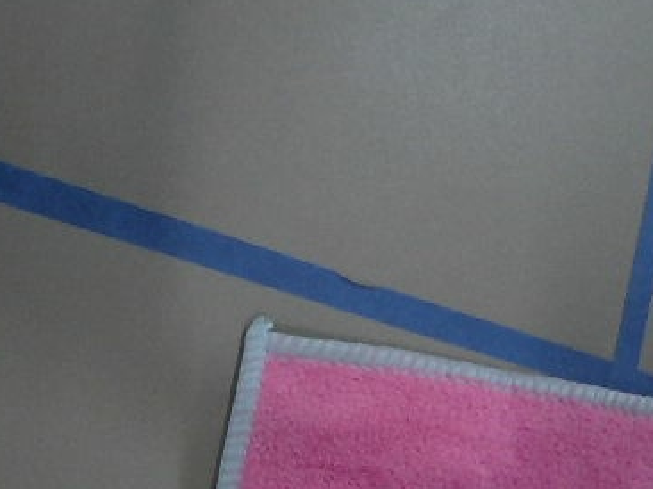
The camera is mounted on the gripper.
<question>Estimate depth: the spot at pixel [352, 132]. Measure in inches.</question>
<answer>9.6</answer>
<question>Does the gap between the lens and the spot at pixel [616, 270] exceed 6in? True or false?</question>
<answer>True</answer>
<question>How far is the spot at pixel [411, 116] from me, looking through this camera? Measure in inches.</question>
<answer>9.8</answer>
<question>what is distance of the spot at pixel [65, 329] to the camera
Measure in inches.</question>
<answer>8.5</answer>
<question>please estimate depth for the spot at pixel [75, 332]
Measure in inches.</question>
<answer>8.5</answer>
